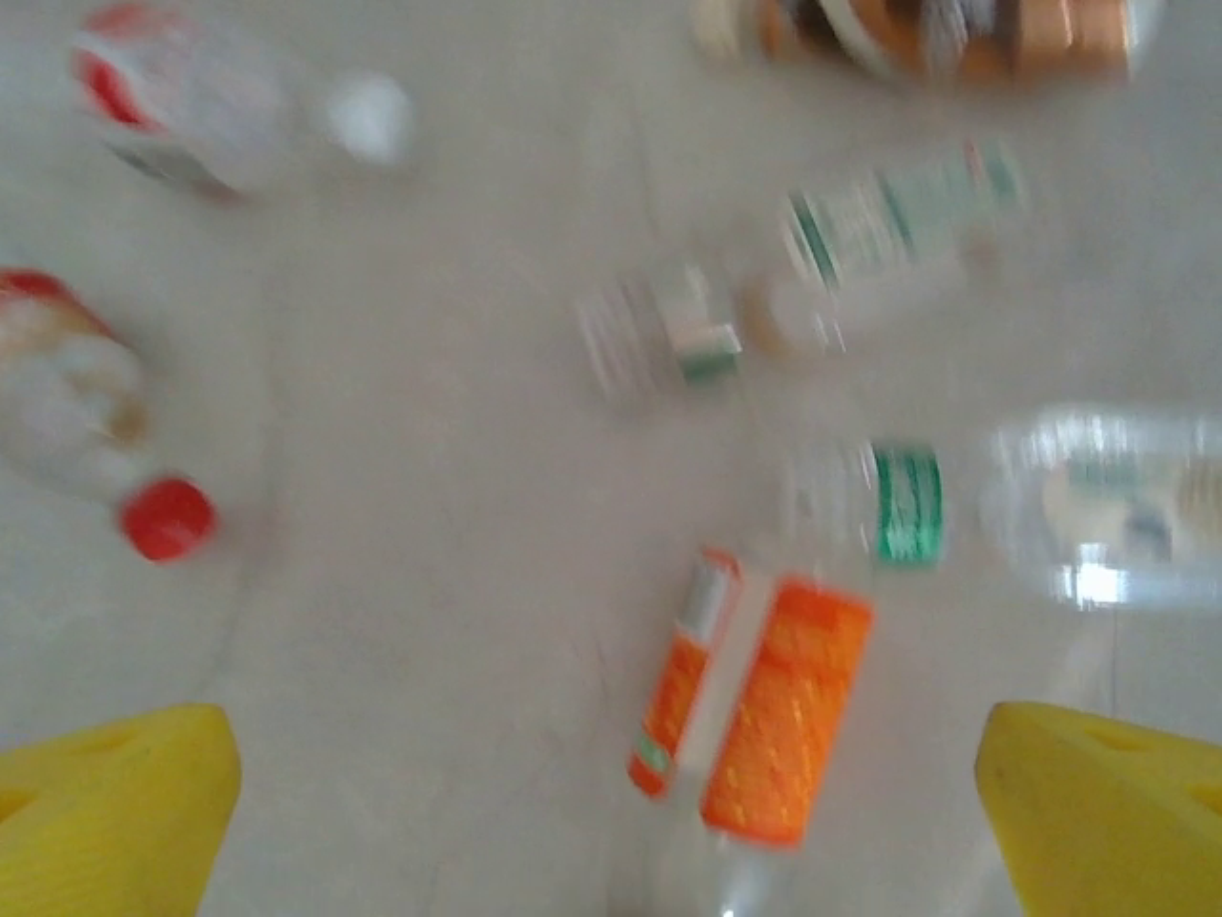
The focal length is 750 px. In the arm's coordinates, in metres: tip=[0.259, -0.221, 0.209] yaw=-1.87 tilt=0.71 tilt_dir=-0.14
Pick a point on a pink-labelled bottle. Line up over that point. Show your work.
Pink-labelled bottle: at (73, 415)
Spot straight below the gripper: (669, 688)
Error right in the image ≈ -0.220 m
Error up in the image ≈ 0.099 m
Image right, in the arm's axes = (cos(yaw), sin(yaw)) = (cos(-1.87), sin(-1.87)) = (-0.295, -0.956)
Image up, in the arm's axes = (-sin(yaw), cos(yaw)) = (0.956, -0.295)
Move = error right · image right + error up · image up = -0.220 · (-0.295, -0.956) + 0.099 · (0.956, -0.295) = (0.160, 0.181) m
Target = tip + move = (0.259, -0.221) + (0.160, 0.181) = (0.419, -0.040) m
Distance to move = √(0.160² + 0.181²) = 0.242 m
Lined up before moving (within 0.02 m)? 0.242 ≥ 0.02, so no
